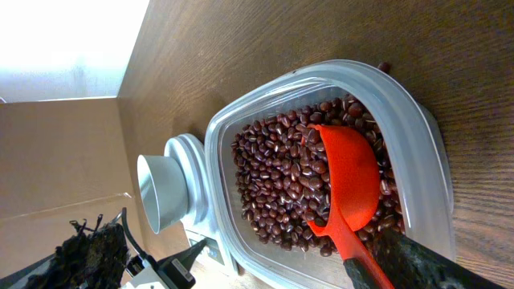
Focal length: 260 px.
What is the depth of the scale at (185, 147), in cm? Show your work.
Physical size ≈ 21.0 cm
Edge pixels: (178, 136), (215, 268)
Apparent size = √((215 − 178)² + (268 − 136)²) = 137 px
Distance = focal length × physical size ÷ apparent size = 260 × 21.0 ÷ 137 = 39.9 cm
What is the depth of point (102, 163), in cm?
105.9
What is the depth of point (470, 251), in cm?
13.5
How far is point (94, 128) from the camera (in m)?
1.060
